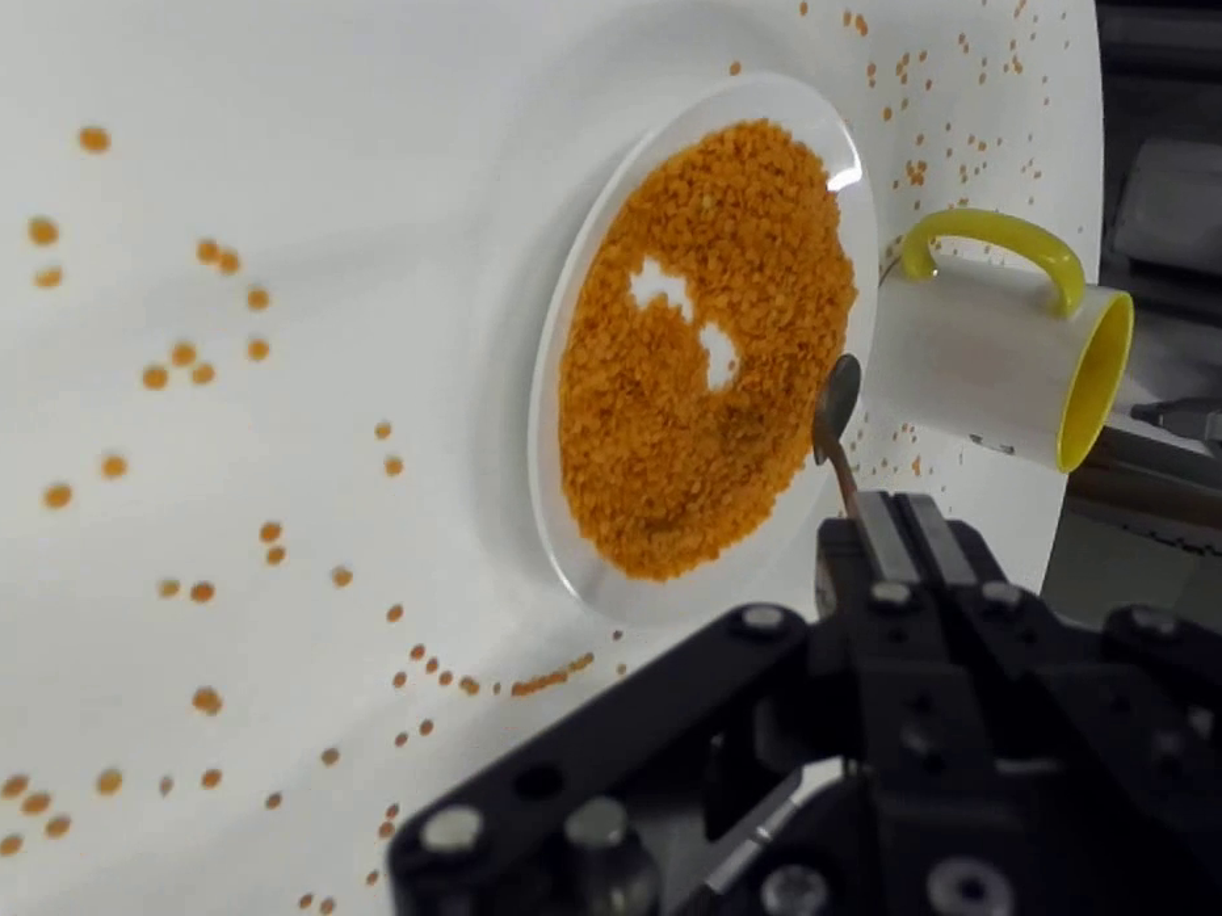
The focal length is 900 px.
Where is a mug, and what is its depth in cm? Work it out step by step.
Position in the image: (1002, 340)
Edges: (966, 435), (1037, 225)
Span in the image = √((1037 - 966)² + (435 - 225)²) = 222 px
Actual span ≈ 9.4 cm
Depth = focal length · actual span / span in the image = 900 · 9.4 / 222 = 38.1 cm
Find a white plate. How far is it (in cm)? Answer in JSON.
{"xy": [758, 97], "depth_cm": 27.2}
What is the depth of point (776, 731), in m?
0.116
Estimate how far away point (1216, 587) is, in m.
2.360
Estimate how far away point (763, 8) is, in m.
0.282
